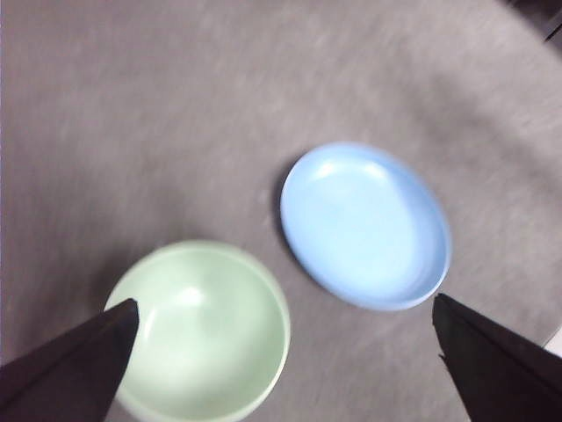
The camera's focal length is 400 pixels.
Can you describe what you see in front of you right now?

I'm looking down at a grey-brown surface with two smooth, shallow dishes on it, one round and one oval. My two dark gripper fingers reach in from the lower left and lower right corners.

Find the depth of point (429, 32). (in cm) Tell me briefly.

The camera is separated from point (429, 32) by 72.2 cm.

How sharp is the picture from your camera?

Somewhat soft and blurry

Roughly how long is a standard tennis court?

About 24 metres

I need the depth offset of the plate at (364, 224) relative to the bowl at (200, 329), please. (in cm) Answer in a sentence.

Seen from the camera, the plate at (364, 224) lies further off than the bowl at (200, 329) by about 10.7 cm.

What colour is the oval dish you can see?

Light blue

